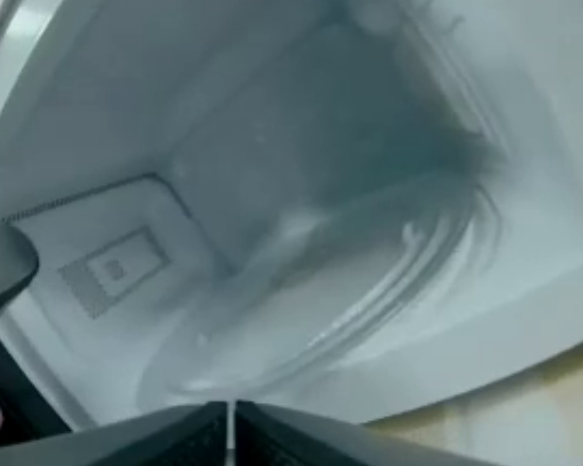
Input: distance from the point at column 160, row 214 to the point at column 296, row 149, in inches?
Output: 7.1 inches
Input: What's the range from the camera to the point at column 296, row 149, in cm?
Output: 35.5 centimetres
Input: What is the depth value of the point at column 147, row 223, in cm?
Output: 35.9 centimetres
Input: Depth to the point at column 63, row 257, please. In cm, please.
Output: 24.4 centimetres
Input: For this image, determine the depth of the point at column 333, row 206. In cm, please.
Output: 36.4 centimetres
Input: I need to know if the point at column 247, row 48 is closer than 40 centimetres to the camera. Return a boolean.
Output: True
